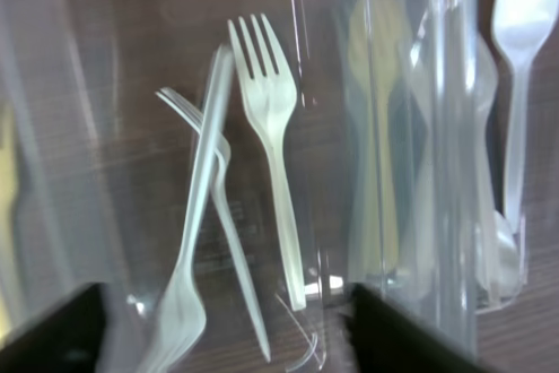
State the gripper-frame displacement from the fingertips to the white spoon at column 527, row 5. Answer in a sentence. I'd say 149 millimeters right, 67 millimeters up and 129 millimeters forward.
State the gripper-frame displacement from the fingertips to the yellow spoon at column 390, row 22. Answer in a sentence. I'd say 83 millimeters right, 58 millimeters up and 132 millimeters forward.
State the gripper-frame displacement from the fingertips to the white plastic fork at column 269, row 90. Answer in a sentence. I'd say 21 millimeters right, 26 millimeters up and 117 millimeters forward.
